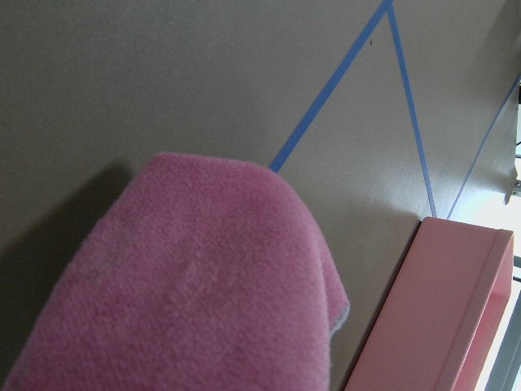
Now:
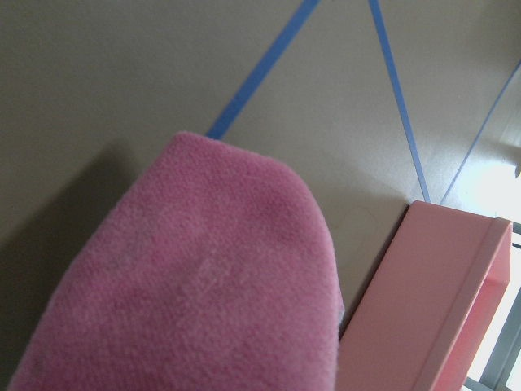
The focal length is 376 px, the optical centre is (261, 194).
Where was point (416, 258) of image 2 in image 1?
[430, 268]
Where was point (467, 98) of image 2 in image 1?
[465, 128]
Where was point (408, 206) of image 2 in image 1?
[420, 222]
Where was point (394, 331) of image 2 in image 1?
[415, 334]
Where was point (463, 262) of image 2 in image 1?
[473, 270]
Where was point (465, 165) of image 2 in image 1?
[465, 188]
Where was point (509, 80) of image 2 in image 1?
[498, 112]
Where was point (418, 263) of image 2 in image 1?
[432, 273]
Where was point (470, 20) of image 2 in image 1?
[466, 61]
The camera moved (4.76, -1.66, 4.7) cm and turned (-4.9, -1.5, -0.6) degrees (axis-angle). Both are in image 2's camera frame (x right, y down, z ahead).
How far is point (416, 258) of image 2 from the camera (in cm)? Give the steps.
Same point in image 1: (430, 268)
Lens distortion: small
Without the rotation = (430, 268) rotated by (4.9, 1.5, 0.6) degrees = (439, 238)
Shift in x = 439 − 416 = 23 px
Pixels from centre = 439 − 261 = 178 px
Depth = (focal length × move right − pixels from centre × move ahead) / shift = (376 × 4.76 − 178 × 4.7) / 23 = (1789.76 − 836.6) / 23 = 953.16 / 23 = 41.4 cm
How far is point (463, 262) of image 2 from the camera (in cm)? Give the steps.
Same point in image 1: (473, 270)
Lens distortion: small
Without the rotation = (473, 270) rotated by (4.9, 1.5, 0.6) degrees = (482, 240)
Shift in y = 240 − 262 = -22 px
Pixels from centre = 240 − 194 = 46 px
Depth = (focal length × move down − pixels from centre × move ahead) / shift = (376 × (-1.66) − 46 × 4.7) / (-22) = (-624.16 − 216.2) / (-22) = -840.36 / (-22) = 38.2 cm
